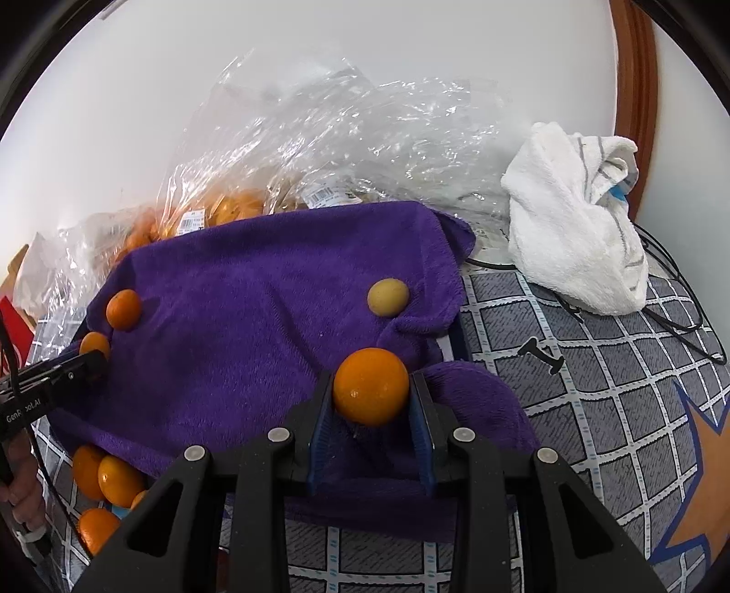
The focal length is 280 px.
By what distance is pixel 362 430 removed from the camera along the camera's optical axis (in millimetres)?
121

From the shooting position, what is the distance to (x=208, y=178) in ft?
0.95

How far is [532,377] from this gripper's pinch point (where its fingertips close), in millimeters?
90

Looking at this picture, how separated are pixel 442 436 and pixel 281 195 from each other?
0.27 meters

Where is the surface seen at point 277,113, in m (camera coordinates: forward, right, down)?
(0.267, -0.114, -0.239)

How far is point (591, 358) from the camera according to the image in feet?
0.46

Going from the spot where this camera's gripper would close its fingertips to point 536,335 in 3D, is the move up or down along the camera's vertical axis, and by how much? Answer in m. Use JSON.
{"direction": "up", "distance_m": 0.021}

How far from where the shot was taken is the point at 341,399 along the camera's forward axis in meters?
0.10

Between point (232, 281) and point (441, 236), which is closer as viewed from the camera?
point (441, 236)

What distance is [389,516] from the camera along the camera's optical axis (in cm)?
8.1

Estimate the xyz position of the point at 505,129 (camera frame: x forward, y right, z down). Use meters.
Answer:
(0.295, 0.184, -0.248)

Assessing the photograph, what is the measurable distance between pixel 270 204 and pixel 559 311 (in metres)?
0.29

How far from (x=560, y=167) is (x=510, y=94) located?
0.22 metres

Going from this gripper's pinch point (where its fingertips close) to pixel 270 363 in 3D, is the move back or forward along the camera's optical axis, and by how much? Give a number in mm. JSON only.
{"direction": "forward", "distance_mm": 30}

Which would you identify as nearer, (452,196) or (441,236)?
(441,236)

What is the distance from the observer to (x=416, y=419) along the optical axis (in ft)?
0.29

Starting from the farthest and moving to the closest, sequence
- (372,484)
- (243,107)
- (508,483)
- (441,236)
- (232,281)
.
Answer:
(243,107) > (232,281) > (441,236) > (372,484) > (508,483)

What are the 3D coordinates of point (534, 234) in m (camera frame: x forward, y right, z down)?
(0.174, 0.118, -0.055)

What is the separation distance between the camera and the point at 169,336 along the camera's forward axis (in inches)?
7.11

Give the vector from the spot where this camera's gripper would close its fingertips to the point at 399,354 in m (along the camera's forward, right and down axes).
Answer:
(0.016, 0.014, -0.014)

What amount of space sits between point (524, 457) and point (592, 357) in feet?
0.40

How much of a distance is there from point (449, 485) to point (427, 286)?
120 mm

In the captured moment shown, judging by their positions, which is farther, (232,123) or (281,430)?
(232,123)

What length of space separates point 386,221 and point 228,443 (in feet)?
0.62

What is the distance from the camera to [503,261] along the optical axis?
0.21m

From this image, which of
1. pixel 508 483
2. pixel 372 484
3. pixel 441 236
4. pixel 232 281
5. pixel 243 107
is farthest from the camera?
pixel 243 107

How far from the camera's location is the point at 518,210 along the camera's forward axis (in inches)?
7.83
